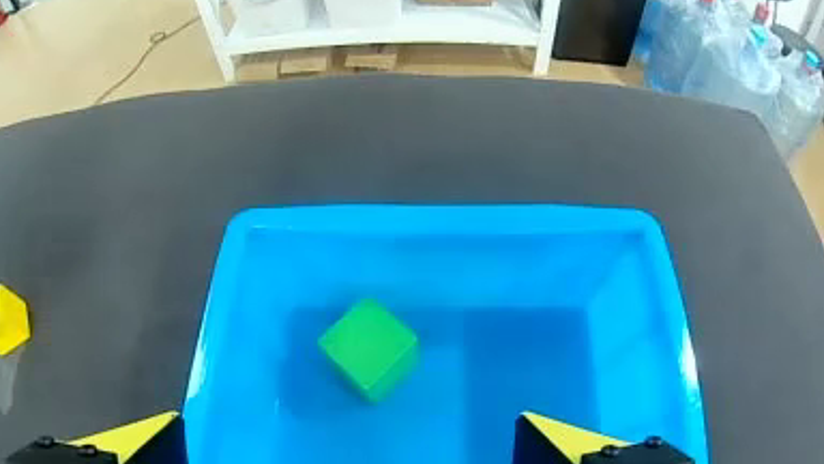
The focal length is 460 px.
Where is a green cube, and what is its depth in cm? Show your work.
Pixel: (368, 342)
Opposite edges: (345, 374), (400, 320)
Size in the image = sqrt((400 - 345)^2 + (374 - 320)^2) = 77 px
Actual size ≈ 3.2 cm
Distance from the camera = focal length * actual size / size in the image = 460 * 3.2 / 77 = 19.1 cm
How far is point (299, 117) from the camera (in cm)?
30.1
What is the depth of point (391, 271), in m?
0.187
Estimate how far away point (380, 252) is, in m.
0.175
